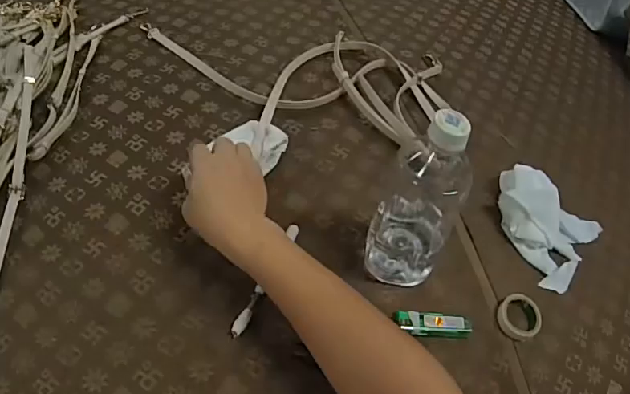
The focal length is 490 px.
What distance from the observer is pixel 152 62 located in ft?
2.117

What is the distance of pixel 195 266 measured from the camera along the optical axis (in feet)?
1.498

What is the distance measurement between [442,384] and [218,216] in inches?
8.48

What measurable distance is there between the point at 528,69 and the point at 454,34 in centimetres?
14.1

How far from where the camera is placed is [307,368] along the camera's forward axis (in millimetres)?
408

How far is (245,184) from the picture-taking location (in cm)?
42.6

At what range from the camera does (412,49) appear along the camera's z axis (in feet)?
2.423

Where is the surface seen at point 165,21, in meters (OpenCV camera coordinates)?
(-0.221, -0.277, 0.710)

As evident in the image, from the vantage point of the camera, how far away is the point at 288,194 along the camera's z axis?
52.4 centimetres

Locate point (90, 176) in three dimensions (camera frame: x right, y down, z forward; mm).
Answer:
(-249, -26, 511)

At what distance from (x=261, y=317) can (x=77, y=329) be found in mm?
171

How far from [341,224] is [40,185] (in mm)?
337

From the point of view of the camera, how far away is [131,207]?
1.616 feet

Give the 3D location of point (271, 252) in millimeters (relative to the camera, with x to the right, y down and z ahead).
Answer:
(-33, 43, 383)

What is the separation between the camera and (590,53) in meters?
0.869

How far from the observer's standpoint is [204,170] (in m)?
0.424

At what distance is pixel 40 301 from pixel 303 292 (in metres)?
0.258
